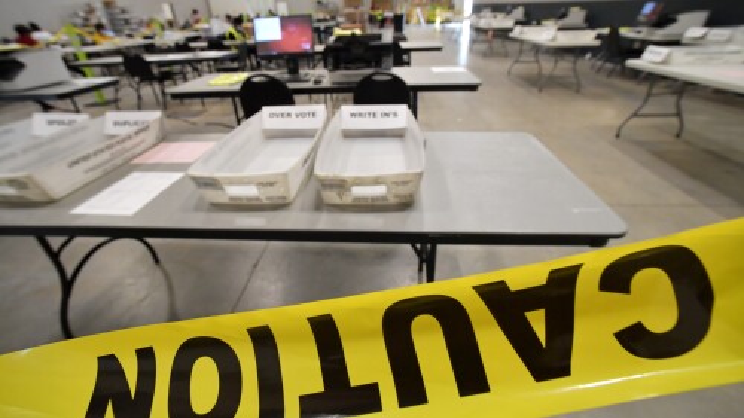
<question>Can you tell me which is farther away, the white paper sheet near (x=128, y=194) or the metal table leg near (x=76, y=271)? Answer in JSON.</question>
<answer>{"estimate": "metal table leg"}</answer>
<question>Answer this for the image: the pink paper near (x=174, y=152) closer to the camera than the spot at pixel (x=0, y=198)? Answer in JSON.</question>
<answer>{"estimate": false}</answer>
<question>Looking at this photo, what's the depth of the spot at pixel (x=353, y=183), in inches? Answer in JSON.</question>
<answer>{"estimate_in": 36.9}</answer>
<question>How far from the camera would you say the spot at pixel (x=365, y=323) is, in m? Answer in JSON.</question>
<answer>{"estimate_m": 0.795}</answer>
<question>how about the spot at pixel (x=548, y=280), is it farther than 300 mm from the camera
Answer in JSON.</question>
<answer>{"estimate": true}</answer>
